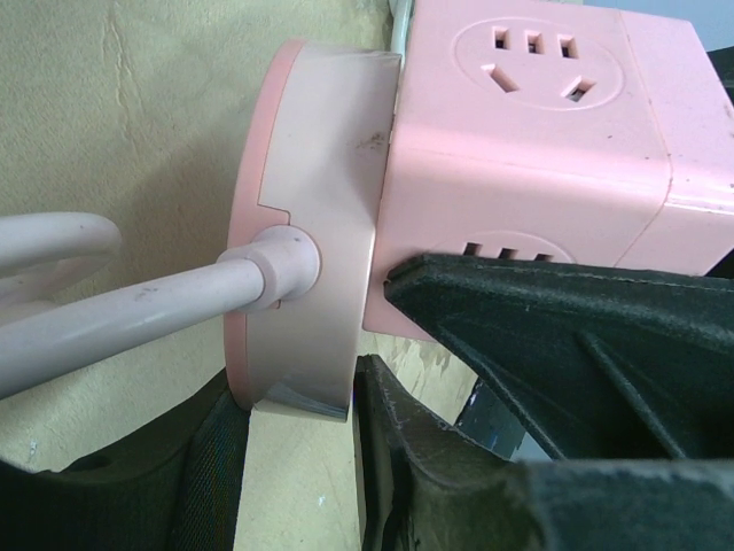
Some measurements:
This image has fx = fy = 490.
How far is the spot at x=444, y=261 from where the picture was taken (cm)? Estimated at 9 cm.
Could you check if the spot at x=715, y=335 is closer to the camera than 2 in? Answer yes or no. no
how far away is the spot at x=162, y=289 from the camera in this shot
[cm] Maybe 7 cm.
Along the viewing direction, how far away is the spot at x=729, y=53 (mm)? Close to 134 mm.
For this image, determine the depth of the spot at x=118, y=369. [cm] Depth: 16 cm.
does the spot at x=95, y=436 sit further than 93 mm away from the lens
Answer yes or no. yes
